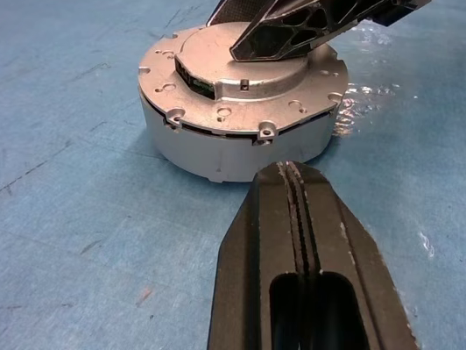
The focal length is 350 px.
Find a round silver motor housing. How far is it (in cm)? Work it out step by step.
Position in the image: (224, 117)
Edge pixels: (141, 102), (340, 102)
Apparent size = 340 - 141 = 199 px
True size: about 7.7 cm
Depth = focal length * true size / apparent size = 350 * 7.7 / 199 = 13.5 cm
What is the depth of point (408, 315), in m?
0.108
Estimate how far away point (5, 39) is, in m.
0.261
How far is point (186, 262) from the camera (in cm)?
12.2
